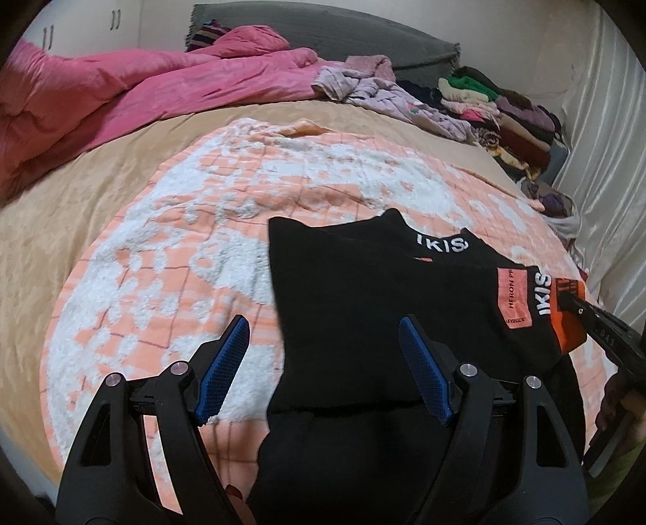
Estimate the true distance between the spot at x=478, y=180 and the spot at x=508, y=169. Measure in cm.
119.2cm
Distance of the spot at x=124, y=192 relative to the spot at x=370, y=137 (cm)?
52.2cm
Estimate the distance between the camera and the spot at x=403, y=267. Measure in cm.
23.1cm
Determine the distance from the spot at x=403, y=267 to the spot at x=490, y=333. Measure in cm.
11.7cm
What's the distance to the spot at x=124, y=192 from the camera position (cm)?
27.0cm
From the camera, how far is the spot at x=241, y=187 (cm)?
30.0cm
